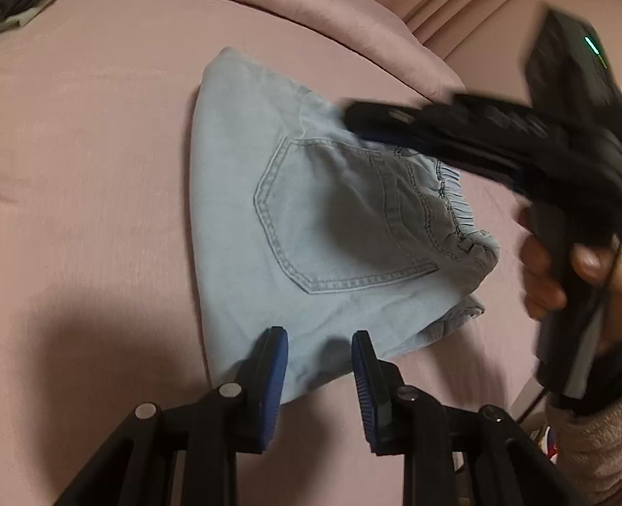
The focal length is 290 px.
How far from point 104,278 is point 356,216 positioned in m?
0.145

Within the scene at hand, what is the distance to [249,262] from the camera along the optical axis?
0.132 m

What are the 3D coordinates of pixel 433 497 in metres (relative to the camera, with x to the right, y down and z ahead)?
(0.024, 0.048, 0.037)

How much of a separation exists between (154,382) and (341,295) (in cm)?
10.0

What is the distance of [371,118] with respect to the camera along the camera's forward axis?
0.126 metres

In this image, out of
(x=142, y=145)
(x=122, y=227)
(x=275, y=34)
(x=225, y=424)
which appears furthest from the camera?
(x=275, y=34)

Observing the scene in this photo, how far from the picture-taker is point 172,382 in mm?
93

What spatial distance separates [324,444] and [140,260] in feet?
0.382

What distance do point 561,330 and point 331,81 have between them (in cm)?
35.6

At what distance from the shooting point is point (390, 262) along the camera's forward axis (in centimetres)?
17.2

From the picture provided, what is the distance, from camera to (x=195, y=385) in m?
0.098

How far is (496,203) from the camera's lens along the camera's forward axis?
51.7cm

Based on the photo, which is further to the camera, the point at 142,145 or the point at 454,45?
the point at 454,45

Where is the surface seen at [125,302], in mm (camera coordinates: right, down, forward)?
(-75, 19, 97)

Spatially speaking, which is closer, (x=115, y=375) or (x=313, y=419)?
(x=115, y=375)

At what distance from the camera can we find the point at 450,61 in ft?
3.978

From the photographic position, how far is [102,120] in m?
0.122

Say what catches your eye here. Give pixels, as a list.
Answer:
- pink bed (67, 195)
